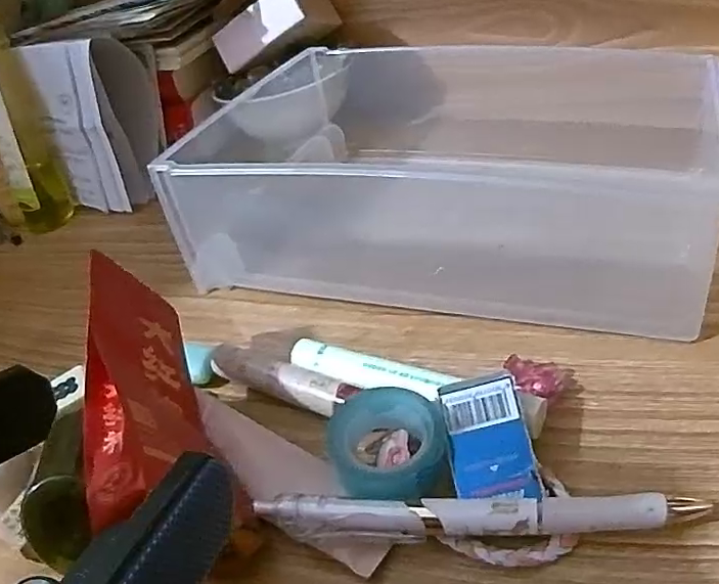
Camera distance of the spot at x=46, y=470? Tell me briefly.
The spot at x=46, y=470 sits about 18.3 cm away.
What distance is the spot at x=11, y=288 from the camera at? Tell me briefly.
About 40.1 cm from the camera.
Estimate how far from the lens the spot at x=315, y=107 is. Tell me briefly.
Close to 40.9 cm.
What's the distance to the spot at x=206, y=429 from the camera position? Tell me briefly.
The camera is 23.8 cm from the spot at x=206, y=429.
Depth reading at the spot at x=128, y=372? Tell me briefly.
Roughly 21.1 cm.
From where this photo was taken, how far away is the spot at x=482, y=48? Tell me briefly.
Maybe 34.4 cm.
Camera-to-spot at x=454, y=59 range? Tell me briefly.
Roughly 35.6 cm.
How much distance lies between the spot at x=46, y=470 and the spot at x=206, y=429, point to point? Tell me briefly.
It's about 7.0 cm.
